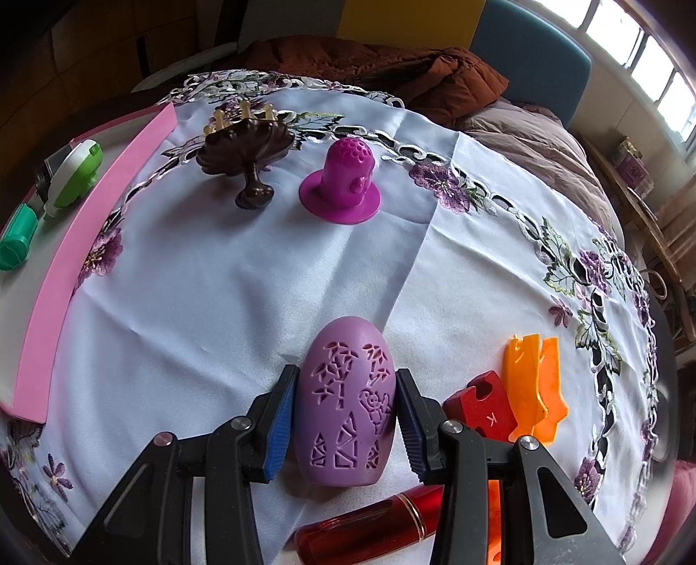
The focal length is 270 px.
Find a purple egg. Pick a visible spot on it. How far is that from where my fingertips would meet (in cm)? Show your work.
Where the fingertips would meet: pixel (348, 377), depth ~ 12.9 cm
Purple egg: pixel (346, 400), depth ~ 9.5 cm
Ahead = object depth - fingertip depth = 9.5 - 12.9 = -3.4 cm
Right of the fingertips ~ -0.1 cm
Down from the fingertips ~ -0.1 cm
Straight-line distance = sqrt(ahead**2 + right**2 + down**2) = sqrt((-3.4)**2 + (-0.1)**2 + (-0.1)**2) = 3.4 cm
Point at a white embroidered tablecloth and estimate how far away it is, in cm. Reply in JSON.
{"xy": [226, 287], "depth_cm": 13.3}
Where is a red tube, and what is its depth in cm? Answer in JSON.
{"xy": [370, 526], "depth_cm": 7.8}
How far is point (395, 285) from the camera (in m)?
0.15
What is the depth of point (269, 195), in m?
0.15
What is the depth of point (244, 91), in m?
0.24
